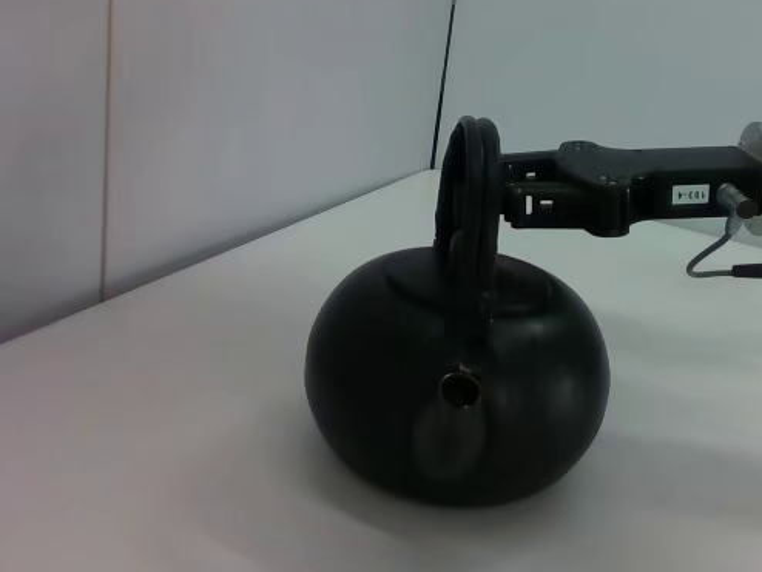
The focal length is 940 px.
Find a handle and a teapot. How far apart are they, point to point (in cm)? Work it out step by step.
Handle: at (471, 204), depth ≈ 36.8 cm
Teapot: at (455, 395), depth ≈ 36.1 cm
Offset across the image ≈ 7.4 cm
Depth offset = 36.8 - 36.1 = 0.7 cm
Straight-line distance = √(offset across the image² + depth offset²) = √(7.4² + 0.7²) = 7.4 cm
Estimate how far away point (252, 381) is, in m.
0.48
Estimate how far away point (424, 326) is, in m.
0.37
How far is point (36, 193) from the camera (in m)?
0.49
